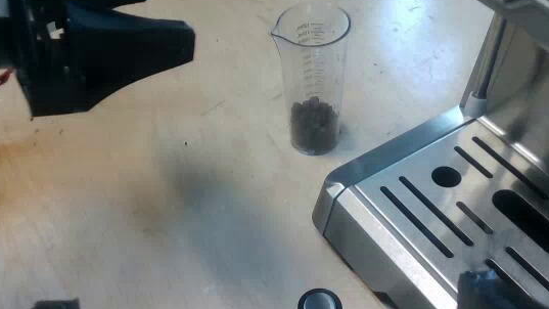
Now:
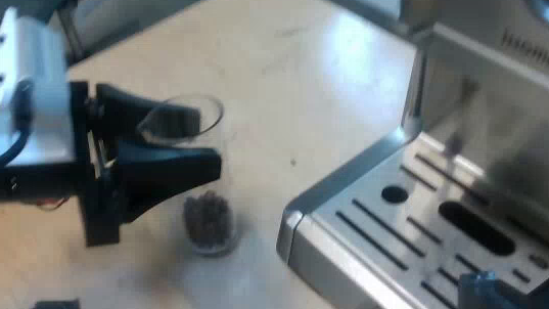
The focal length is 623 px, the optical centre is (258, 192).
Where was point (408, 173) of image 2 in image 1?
[463, 156]
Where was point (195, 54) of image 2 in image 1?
[248, 6]
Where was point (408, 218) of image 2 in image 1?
[458, 203]
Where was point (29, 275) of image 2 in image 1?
[55, 212]
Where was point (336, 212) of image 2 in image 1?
[381, 187]
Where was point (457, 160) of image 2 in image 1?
[517, 148]
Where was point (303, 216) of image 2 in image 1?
[345, 187]
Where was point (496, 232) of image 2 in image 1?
out of view
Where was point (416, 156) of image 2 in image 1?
[474, 138]
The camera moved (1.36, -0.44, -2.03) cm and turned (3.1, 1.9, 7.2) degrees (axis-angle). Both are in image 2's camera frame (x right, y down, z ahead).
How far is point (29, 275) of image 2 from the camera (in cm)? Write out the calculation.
In image 1: (55, 212)
Lens distortion: small
Corrected for the turn = (55, 212) rotated by (-3.1, -1.9, -7.2) degrees = (37, 273)
Parallax in x = 37 - 29 = 8 px, too small to triangulate
Depth ≈ 50.6 cm
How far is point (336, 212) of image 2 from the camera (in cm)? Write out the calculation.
In image 1: (381, 187)
Lens distortion: small
Corrected for the turn = (381, 187) rotated by (-3.1, -1.9, -7.2) degrees = (360, 207)
Parallax in x = 360 - 336 = 24 px
Pixels from centre = 360 - 258 = 102 px
Depth = (focal length · move right - pixels from centre · move ahead) / parallax = (623 · 1.36 - 102 · (-2.03)) / 24 = (847.28 - (-207.06)) / 24 = 1054.34 / 24 = 43.9 cm
